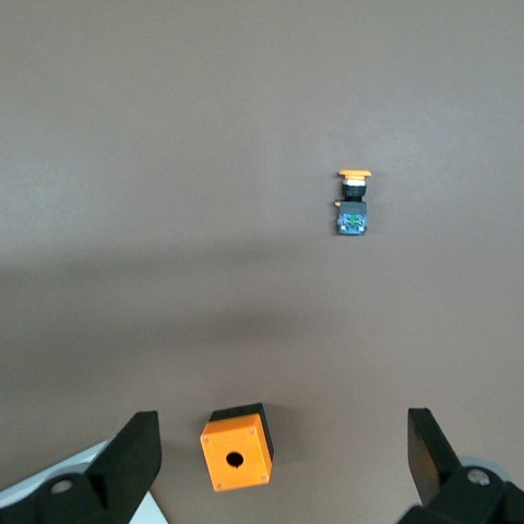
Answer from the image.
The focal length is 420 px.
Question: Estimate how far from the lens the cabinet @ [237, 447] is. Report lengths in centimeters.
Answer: about 52.0 cm

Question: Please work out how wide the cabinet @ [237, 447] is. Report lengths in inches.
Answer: about 3.4 in

